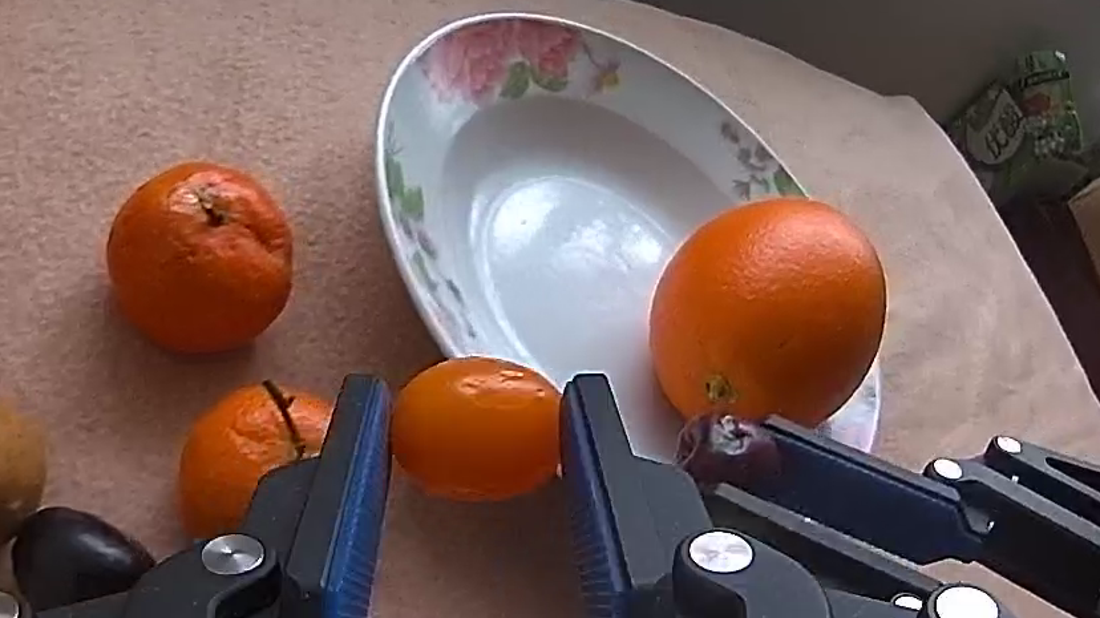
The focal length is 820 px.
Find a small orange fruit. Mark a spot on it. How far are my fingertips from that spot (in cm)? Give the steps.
Where the fingertips would meet: pixel (474, 402), depth ~ 13.1 cm
Small orange fruit: pixel (477, 428), depth ~ 11.9 cm
Ahead = object depth - fingertip depth = 11.9 - 13.1 = -1.2 cm
Right of the fingertips ~ 0.0 cm
Down from the fingertips ~ 0.1 cm
Total distance = sqrt(ahead**2 + right**2 + down**2) = sqrt((-1.2)**2 + 0.0**2 + 0.1**2) = 1.2 cm
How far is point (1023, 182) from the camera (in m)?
0.786
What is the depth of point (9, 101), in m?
0.185
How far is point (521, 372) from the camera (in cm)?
12.7
